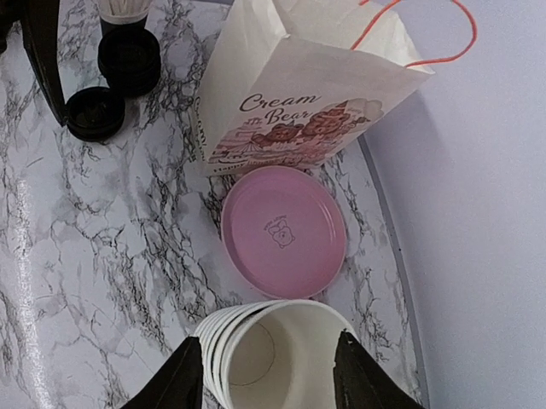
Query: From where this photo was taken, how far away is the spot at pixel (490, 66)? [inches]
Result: 13.1 in
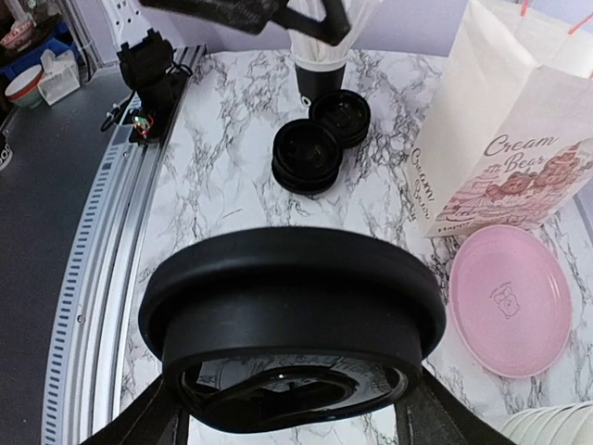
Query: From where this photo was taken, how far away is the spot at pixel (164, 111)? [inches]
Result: 20.2 in
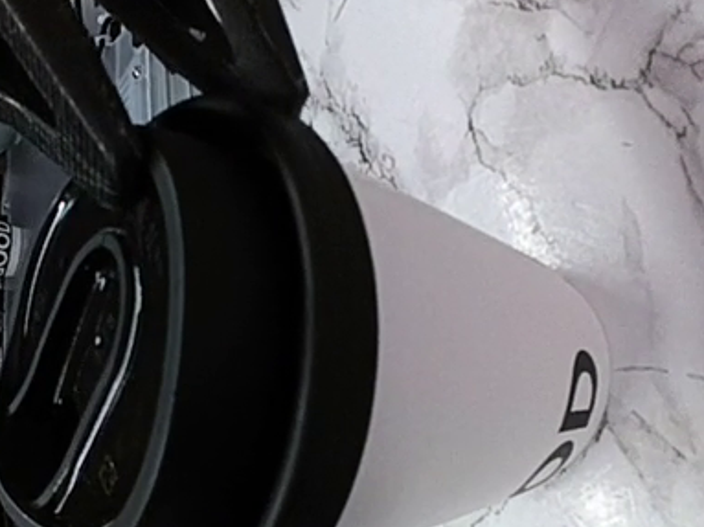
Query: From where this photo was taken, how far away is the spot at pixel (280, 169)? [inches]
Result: 3.2 in
